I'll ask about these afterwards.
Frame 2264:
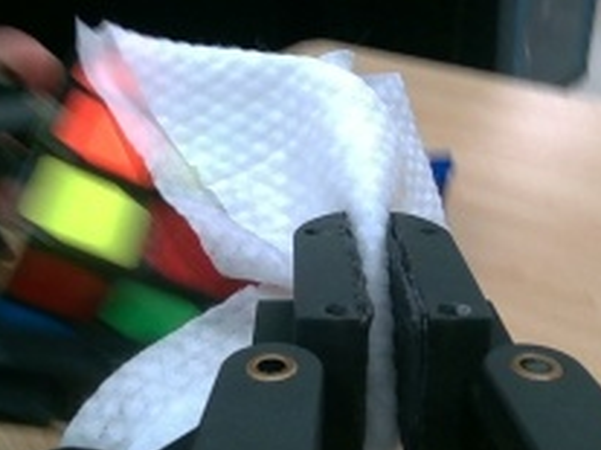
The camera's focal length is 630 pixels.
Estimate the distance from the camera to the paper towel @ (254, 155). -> 5.3 inches
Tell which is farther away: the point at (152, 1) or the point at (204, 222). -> The point at (152, 1)
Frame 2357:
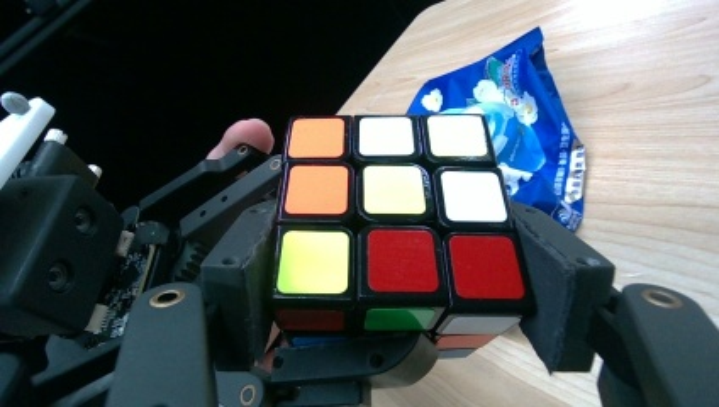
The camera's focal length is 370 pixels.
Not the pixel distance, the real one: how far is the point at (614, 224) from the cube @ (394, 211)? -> 6.9 inches
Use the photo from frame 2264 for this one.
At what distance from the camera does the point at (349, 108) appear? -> 4.9 inches
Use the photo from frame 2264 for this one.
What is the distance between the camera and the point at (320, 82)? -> 5.0 inches
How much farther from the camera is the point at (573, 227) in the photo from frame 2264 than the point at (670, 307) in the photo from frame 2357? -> 12.4 inches
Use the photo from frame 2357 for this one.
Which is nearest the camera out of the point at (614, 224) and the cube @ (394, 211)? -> The cube @ (394, 211)
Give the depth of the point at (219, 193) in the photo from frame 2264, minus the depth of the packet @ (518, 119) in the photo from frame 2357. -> -5.1 inches
